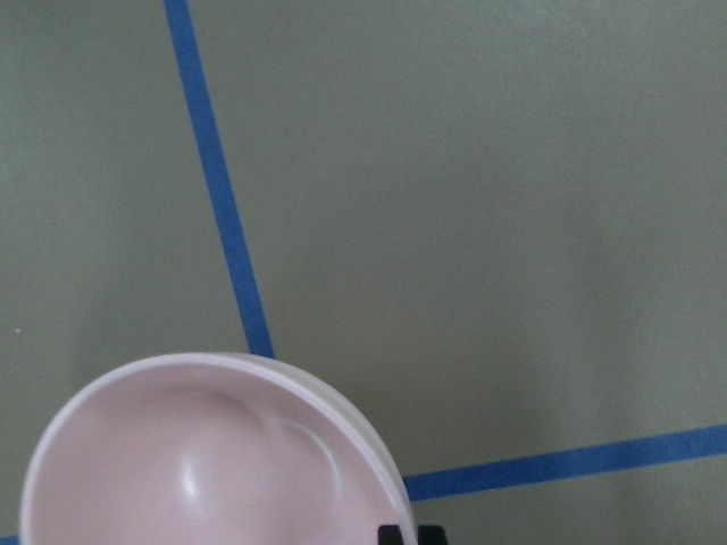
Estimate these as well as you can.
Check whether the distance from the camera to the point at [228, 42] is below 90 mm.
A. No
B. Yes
A
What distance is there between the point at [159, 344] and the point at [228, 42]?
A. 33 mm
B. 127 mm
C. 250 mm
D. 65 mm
B
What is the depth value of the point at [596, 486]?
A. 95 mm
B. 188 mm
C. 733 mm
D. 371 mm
B
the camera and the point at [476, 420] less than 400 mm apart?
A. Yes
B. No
A
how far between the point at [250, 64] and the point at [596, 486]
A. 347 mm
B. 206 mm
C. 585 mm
B
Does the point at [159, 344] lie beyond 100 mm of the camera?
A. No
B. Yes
B
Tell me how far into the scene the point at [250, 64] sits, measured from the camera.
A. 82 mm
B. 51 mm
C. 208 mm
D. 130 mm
C
